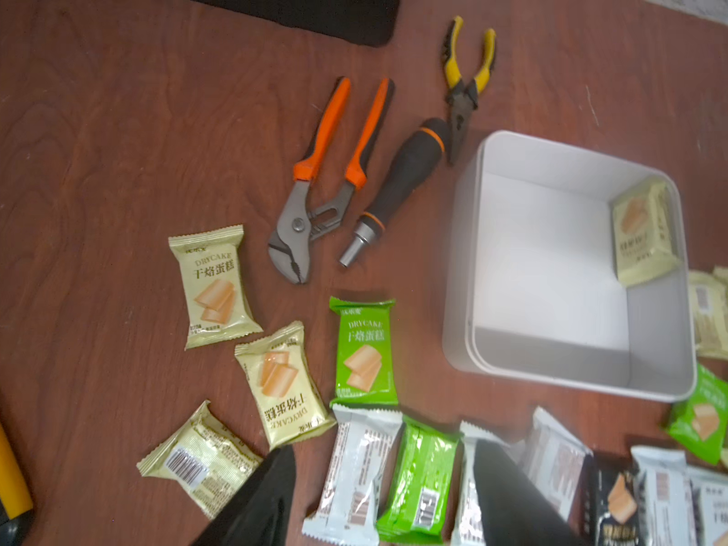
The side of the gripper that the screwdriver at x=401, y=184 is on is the right.
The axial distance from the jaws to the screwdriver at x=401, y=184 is 8 inches.
